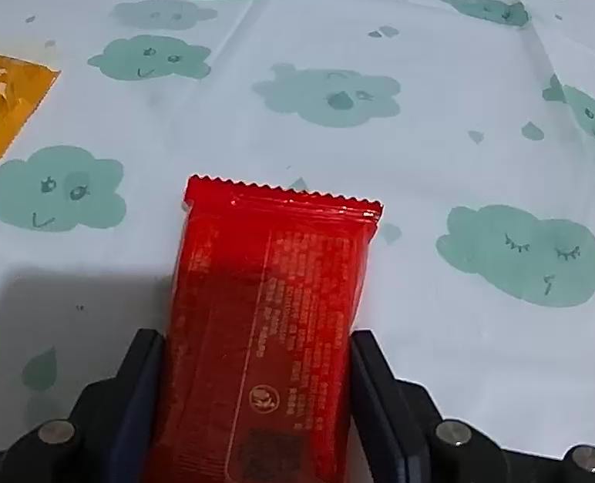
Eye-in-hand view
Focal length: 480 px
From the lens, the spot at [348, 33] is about 0.242 meters away.
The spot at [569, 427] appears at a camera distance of 0.119 meters.
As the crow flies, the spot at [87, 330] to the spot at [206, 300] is 0.041 meters.
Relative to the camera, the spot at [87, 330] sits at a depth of 0.129 meters.
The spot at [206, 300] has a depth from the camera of 0.120 meters.
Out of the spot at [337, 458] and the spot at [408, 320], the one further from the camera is the spot at [408, 320].
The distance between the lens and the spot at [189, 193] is 0.143 meters.
